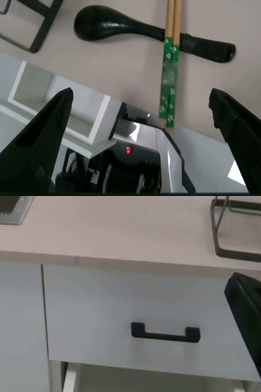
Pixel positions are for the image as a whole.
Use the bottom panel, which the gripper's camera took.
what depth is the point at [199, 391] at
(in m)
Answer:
About 0.772 m.
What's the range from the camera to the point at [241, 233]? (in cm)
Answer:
About 51.0 cm.
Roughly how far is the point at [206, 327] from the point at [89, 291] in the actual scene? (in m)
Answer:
About 0.182 m.
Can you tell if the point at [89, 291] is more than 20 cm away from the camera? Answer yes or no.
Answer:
Yes.
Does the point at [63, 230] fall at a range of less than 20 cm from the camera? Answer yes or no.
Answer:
No.
